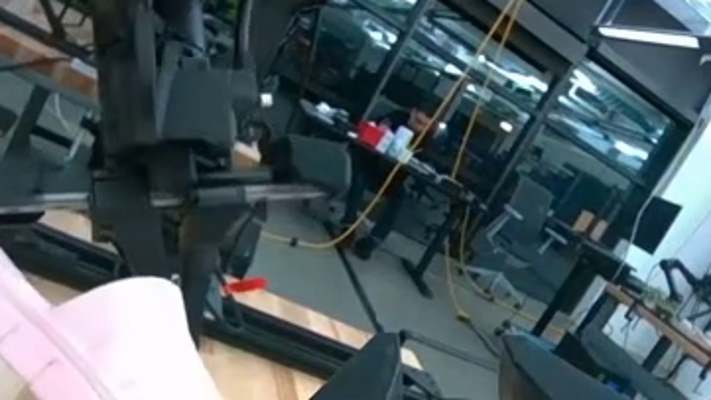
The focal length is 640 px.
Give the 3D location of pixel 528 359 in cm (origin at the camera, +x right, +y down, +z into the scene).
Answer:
(2.6, 2.4, 9.2)

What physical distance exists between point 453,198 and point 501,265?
68.4cm

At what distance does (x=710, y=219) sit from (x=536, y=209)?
1.31 meters

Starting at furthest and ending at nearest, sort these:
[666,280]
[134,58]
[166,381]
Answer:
1. [666,280]
2. [134,58]
3. [166,381]

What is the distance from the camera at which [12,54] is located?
5.173 feet

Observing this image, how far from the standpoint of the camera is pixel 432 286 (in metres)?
5.11

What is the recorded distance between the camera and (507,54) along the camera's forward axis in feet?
15.44

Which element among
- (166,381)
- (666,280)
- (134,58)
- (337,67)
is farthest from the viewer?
(337,67)

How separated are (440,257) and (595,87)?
175.9 centimetres

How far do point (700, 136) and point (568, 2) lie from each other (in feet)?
4.70

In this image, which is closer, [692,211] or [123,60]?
[123,60]

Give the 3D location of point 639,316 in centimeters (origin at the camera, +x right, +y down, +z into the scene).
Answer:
(165.9, 67.5, 357.7)

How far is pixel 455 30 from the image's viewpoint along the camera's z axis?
4.62 meters

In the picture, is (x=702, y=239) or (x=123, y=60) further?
(x=702, y=239)

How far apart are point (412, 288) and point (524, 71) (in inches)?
71.64

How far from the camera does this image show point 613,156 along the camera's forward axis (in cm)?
492.8

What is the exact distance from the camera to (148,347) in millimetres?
278

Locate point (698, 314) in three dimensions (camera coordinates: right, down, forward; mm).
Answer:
(2103, 696, 3719)

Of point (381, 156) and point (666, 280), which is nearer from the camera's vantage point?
point (666, 280)

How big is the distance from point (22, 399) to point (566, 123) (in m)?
4.83

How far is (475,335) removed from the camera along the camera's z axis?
4.43 meters

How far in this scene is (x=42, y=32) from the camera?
174.5 cm

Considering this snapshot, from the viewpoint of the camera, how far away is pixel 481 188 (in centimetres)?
486.5
